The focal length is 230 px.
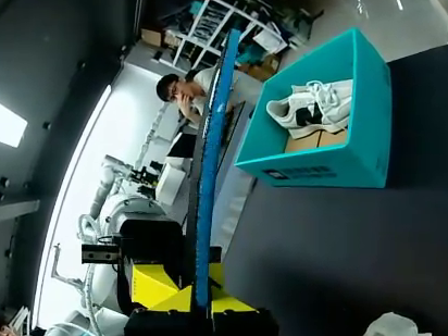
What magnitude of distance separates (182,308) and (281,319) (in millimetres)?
427

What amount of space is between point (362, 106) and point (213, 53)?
434.5cm

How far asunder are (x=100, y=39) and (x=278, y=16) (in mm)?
3632

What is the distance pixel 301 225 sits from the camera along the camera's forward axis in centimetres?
49.0

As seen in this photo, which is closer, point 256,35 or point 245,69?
point 256,35

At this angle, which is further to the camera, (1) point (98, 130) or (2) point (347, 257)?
(1) point (98, 130)

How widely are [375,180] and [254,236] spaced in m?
0.399

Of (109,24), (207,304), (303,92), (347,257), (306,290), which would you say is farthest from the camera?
(109,24)

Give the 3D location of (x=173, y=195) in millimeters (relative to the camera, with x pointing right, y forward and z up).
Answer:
(-426, 1887, -226)

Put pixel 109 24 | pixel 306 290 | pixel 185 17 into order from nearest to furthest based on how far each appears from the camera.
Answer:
pixel 306 290 < pixel 185 17 < pixel 109 24

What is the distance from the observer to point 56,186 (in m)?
3.671

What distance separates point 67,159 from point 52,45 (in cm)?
228.0

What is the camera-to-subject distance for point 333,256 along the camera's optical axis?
14.66 inches

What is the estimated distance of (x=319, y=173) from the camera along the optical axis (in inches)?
16.54

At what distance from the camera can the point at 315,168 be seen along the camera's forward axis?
1.329 feet

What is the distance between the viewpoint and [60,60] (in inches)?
117.89

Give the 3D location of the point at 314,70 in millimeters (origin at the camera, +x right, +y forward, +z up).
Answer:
(241, 533, 264)

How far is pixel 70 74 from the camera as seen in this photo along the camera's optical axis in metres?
3.582

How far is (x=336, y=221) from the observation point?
0.406 m

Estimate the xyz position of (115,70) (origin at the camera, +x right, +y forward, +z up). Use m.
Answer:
(-2.239, 4.225, 2.206)

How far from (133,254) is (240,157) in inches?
18.64

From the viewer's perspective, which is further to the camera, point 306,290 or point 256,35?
point 256,35

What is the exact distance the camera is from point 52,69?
2919mm
